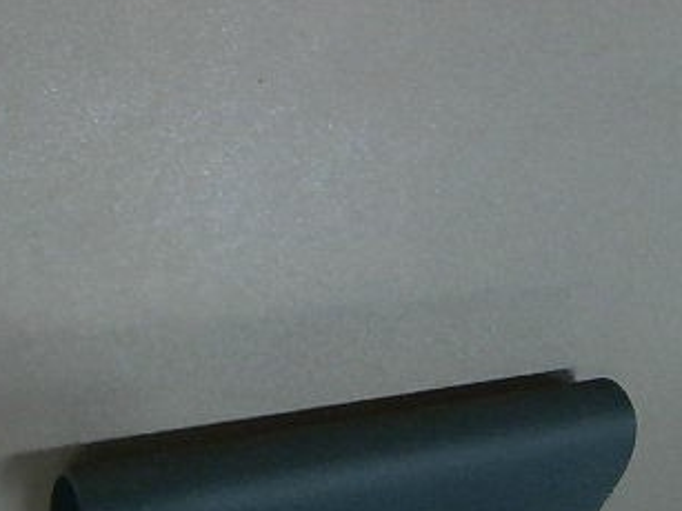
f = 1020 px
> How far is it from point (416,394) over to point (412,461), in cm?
The actual distance between point (416,394) and point (412,461) is close to 2.4cm.
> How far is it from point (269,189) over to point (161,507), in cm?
The actual distance between point (269,189) and point (161,507) is close to 7.9cm.
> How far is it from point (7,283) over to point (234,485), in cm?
The actual distance between point (7,283) and point (234,485) is close to 7.1cm.
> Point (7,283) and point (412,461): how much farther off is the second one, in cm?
The depth gap between point (7,283) and the farther point (412,461) is 5.3cm.
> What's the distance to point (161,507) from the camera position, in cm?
From the lens, point (161,507) is about 23.2cm away.
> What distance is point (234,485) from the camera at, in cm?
Looking through the camera, point (234,485) is about 24.4cm away.
